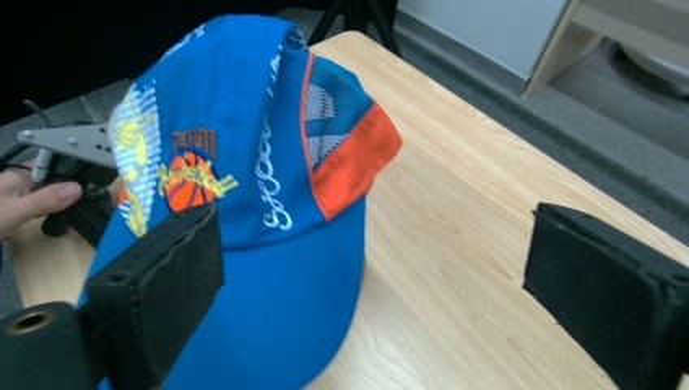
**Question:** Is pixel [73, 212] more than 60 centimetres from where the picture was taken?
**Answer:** Nope.

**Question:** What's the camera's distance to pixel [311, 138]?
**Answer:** About 18.4 centimetres.

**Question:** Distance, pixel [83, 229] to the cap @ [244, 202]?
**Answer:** About 27.5 centimetres.

